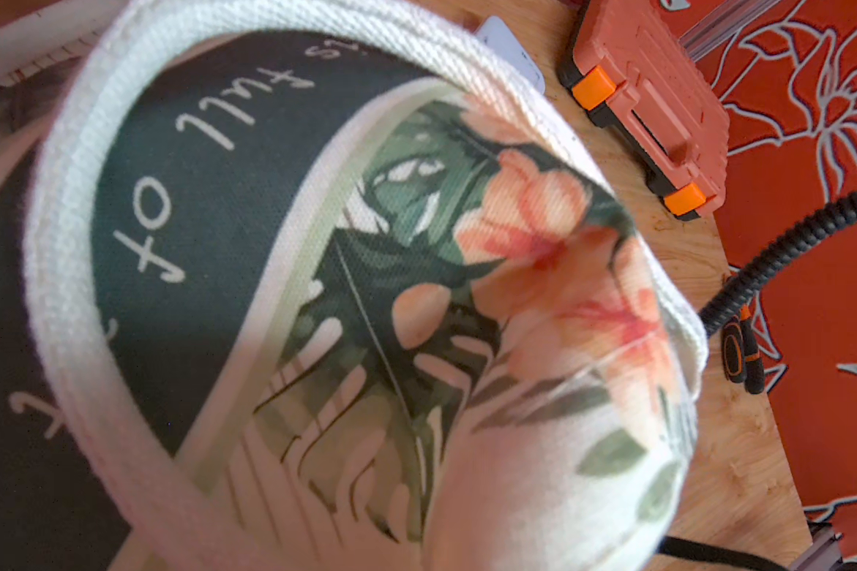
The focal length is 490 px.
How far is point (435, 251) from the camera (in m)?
0.138
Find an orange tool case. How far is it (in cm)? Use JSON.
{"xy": [629, 72], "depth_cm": 56.1}
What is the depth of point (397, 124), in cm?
14.1
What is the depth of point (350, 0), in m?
0.147
